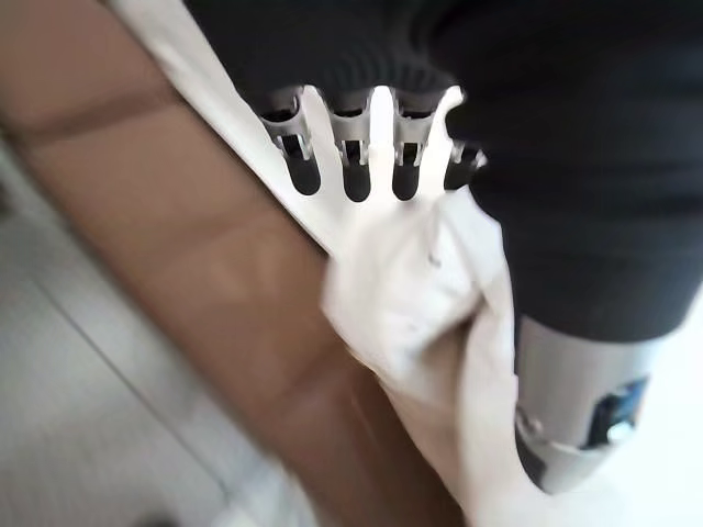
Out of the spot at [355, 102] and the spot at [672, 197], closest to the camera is the spot at [672, 197].
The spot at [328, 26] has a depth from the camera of 6.3 cm.
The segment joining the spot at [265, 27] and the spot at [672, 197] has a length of 7.5 cm.
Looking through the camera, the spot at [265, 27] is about 6.7 cm away.
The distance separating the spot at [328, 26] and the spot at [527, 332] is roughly 7.2 cm.
